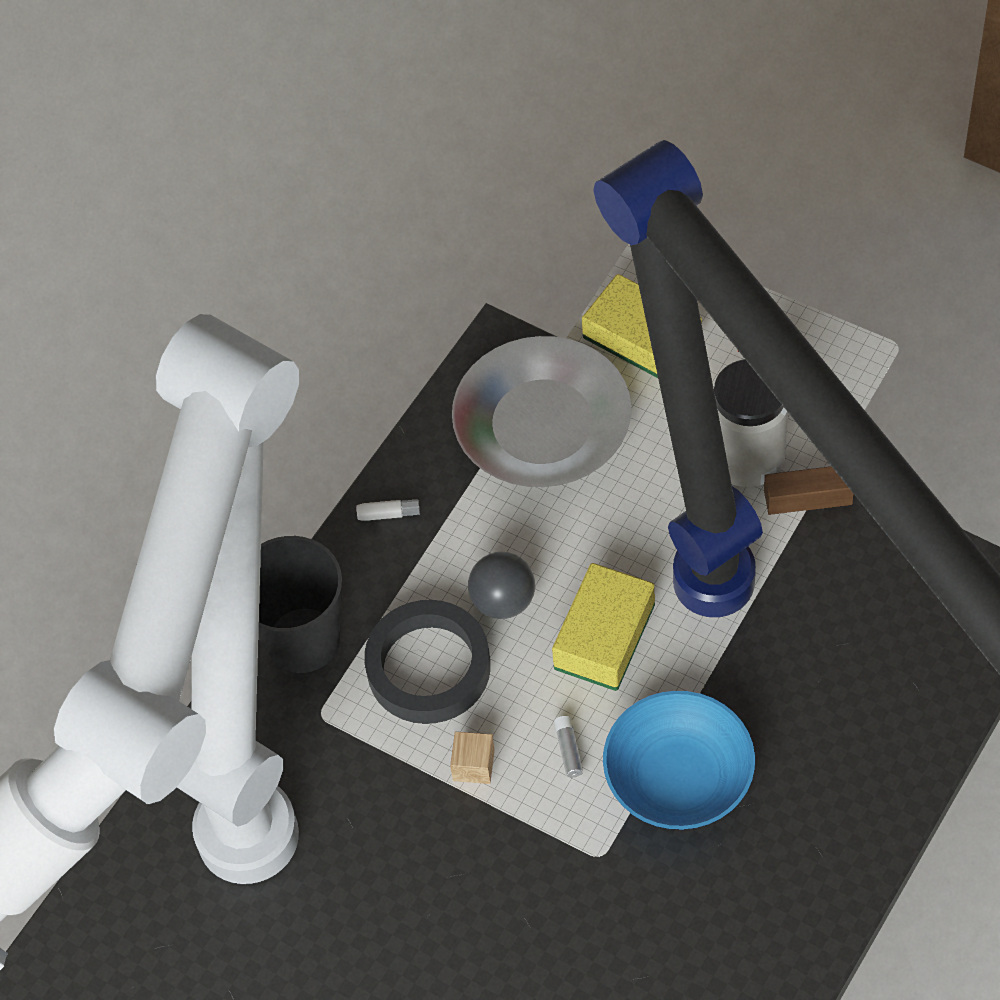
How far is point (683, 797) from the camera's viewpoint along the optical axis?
2.018 metres

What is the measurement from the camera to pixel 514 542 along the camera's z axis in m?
2.153

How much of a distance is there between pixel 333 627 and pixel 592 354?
1.185 feet

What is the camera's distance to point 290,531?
3253 millimetres

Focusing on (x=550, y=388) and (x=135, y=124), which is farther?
(x=135, y=124)

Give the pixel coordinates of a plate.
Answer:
(541, 411)

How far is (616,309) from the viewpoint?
223.2 centimetres

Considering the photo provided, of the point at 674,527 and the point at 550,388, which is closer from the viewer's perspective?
the point at 674,527

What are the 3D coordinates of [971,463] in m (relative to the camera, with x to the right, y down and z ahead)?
(0.611, -0.047, 3.243)

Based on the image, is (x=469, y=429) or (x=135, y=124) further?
(x=135, y=124)

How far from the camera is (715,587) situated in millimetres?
2079

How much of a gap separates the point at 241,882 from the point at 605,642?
353 millimetres

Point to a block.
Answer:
(805, 490)

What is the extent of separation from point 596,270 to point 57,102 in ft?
2.783

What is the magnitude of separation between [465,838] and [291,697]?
196 millimetres

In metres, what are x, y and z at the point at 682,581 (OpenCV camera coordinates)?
(0.152, 0.068, 2.085)

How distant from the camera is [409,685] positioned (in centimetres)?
208.9

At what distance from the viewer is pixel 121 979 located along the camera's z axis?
1973 millimetres

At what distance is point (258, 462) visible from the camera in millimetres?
1651
